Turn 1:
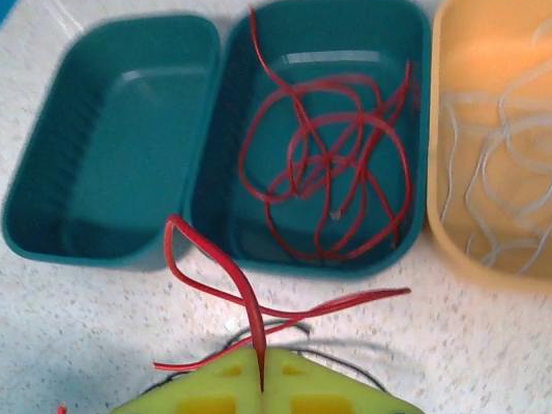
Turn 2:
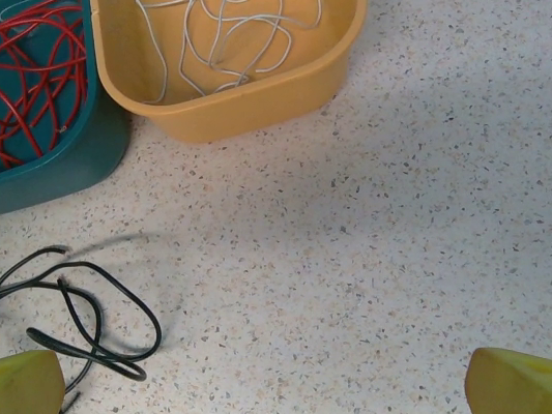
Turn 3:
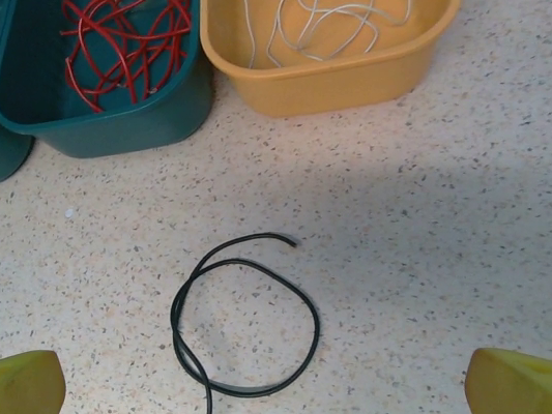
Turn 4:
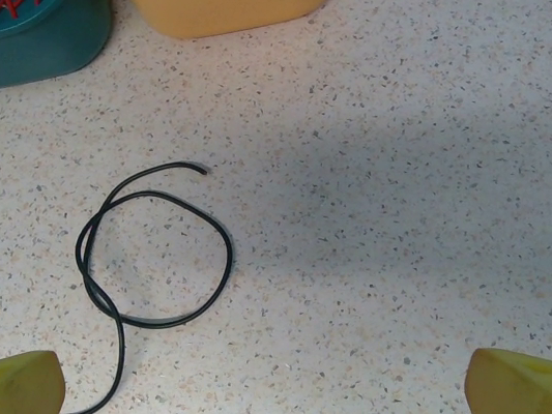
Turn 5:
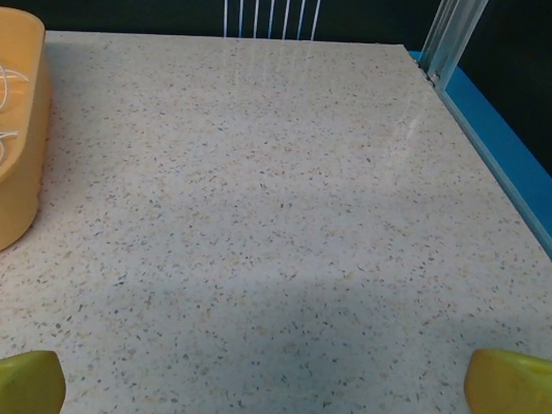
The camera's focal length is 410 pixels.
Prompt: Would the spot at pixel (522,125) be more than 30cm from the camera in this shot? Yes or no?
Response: yes

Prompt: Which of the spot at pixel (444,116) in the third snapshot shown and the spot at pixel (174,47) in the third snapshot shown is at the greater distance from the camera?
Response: spot at pixel (174,47) in the third snapshot shown

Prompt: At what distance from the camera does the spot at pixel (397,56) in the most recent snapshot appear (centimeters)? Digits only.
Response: 51.3

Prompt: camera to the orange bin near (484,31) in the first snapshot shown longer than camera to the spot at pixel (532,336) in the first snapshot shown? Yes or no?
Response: yes

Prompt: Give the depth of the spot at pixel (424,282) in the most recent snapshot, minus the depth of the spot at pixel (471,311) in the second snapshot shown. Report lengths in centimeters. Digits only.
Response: 5.0

